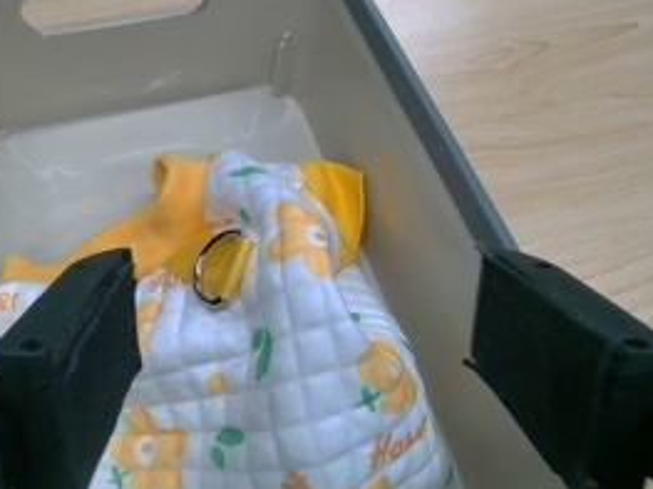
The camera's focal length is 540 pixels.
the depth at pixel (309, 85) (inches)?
11.3 inches
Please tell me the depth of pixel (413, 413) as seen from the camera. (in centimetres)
16.0 centimetres
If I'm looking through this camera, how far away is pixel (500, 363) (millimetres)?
97 millimetres
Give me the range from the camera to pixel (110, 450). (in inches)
6.7 inches
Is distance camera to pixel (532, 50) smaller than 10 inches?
No
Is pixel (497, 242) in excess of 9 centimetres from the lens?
Yes
